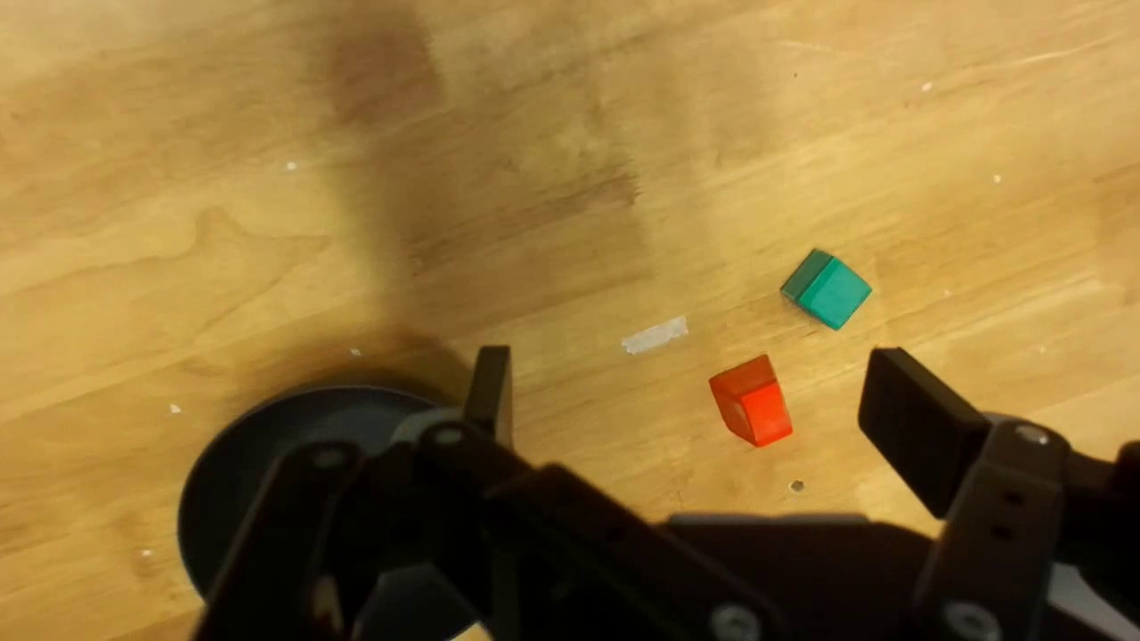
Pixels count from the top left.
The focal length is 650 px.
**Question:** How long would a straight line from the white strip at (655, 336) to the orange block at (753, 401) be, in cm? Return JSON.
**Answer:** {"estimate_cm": 6.9}

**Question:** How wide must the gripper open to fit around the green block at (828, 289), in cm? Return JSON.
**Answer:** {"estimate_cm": 4.3}

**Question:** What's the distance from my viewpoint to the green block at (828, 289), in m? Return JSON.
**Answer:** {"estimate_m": 0.382}

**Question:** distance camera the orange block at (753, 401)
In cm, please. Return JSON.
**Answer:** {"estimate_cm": 38.3}

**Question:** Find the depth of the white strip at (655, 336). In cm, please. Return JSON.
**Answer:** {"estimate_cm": 38.8}

